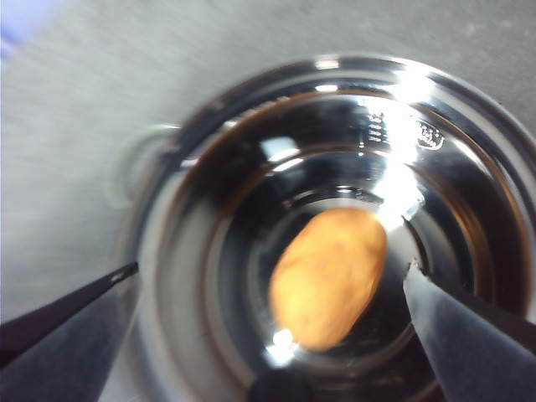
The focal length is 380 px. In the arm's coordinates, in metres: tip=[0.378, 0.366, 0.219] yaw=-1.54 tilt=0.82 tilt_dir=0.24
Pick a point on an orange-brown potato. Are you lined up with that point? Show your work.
Orange-brown potato: pixel (328, 277)
Where the gripper would land, going straight down: (307, 311)
Offset right in the image ≈ 0.014 m
Offset up in the image ≈ 0.017 m
Image right, in the arm's axes = (cos(yaw), sin(yaw)) = (cos(-1.54), sin(-1.54)) = (0.031, -1.000)
Image up, in the arm's axes = (-sin(yaw), cos(yaw)) = (1.000, 0.031)
Move = offset right × image right + offset up × image up = 0.014 × (0.031, -1.000) + 0.017 × (1.000, 0.031) = (0.017, -0.013) m
New position = tip + move = (0.378, 0.366) + (0.017, -0.013) = (0.395, 0.353) m
Distance to move = √(0.017² + (-0.013)²) = 0.021 m
Lined up (within 0.02 m)? 0.021 ≥ 0.02, so no
